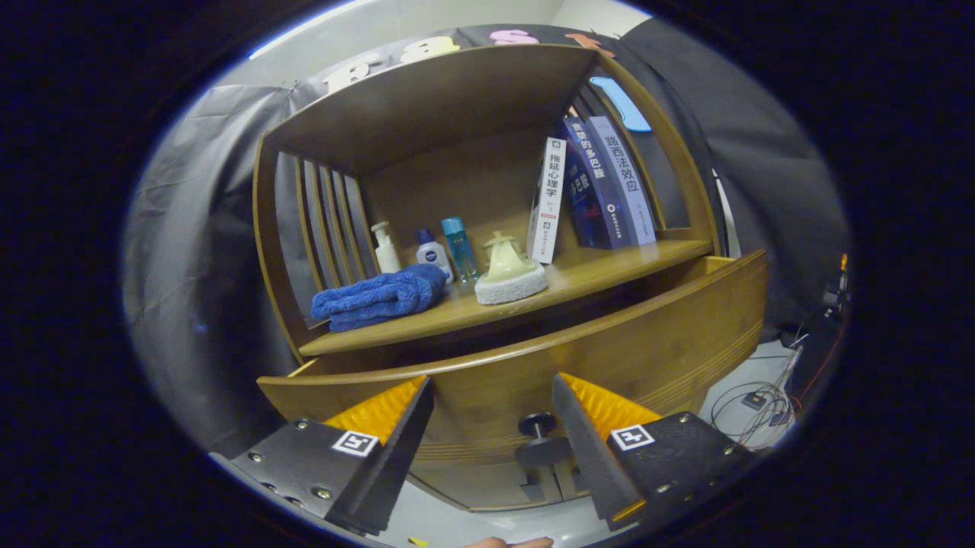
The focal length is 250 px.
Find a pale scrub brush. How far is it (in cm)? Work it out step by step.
Pixel: (509, 274)
Edge pixels: (488, 268), (547, 287)
Span in the image = sqrt((547 - 488)^2 + (287 - 268)^2) = 62 px
Real span ≈ 6.0 cm
Depth = focal length * real span / span in the image = 250 * 6.0 / 62 = 24.2 cm
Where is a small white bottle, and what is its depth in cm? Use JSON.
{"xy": [432, 254], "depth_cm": 49.9}
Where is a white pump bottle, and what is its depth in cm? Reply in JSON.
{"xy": [385, 248], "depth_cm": 48.7}
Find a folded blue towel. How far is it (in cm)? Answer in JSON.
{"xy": [378, 298], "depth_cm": 27.1}
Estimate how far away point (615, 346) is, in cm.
14.1
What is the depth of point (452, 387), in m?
0.14
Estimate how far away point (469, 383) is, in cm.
14.4
